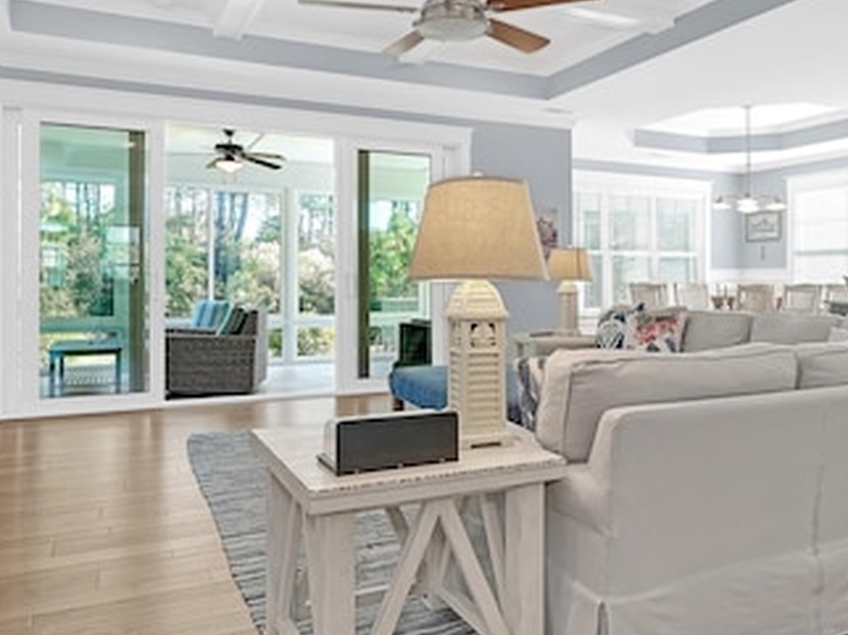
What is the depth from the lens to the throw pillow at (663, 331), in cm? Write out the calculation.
Edges: (632, 326), (685, 326)
Actual size across the line of sight ≈ 31.7 cm
Size in the image = 685 - 632 = 53 px
Focal length ≈ 780 px
Depth = focal length · actual size / size in the image = 780 · 31.7 / 53 = 466.5 cm
